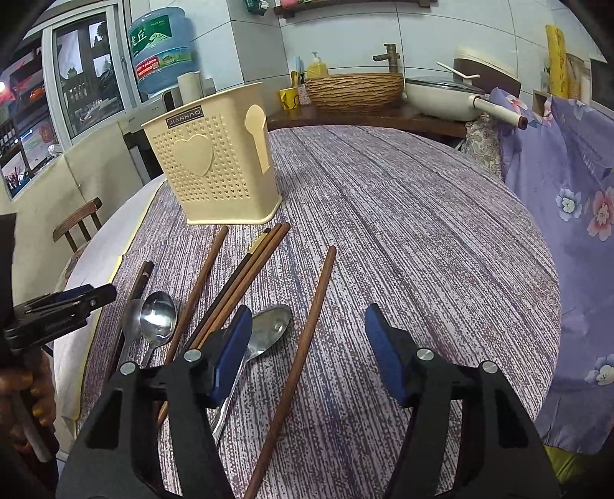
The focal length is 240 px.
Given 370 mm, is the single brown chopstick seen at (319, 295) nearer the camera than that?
yes
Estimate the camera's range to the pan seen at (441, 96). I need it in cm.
49.3
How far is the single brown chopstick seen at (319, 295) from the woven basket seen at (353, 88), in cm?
71.1
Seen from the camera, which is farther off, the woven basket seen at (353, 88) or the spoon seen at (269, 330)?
woven basket
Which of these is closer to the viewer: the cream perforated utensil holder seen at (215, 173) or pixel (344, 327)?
pixel (344, 327)
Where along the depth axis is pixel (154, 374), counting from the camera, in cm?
6.4
